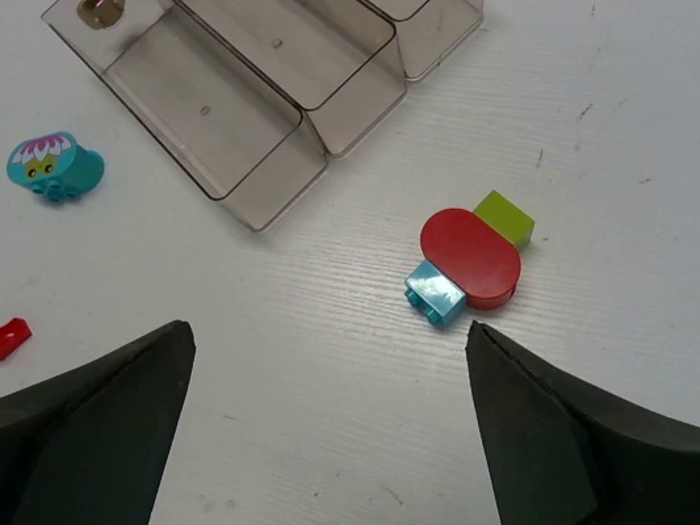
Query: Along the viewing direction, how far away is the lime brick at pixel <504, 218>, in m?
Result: From where the picture was taken, the lime brick at pixel <504, 218> is about 0.298 metres away.
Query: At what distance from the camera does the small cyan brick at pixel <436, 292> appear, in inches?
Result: The small cyan brick at pixel <436, 292> is at a depth of 11.6 inches.
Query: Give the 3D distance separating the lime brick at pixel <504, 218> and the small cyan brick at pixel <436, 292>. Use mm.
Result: distance from the lime brick at pixel <504, 218> to the small cyan brick at pixel <436, 292> is roughly 58 millimetres
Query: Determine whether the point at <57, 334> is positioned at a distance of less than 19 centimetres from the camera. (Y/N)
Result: N
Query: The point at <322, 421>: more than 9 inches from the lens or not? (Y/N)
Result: Y
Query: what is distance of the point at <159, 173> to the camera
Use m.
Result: The point at <159, 173> appears at a camera distance of 0.403 metres.
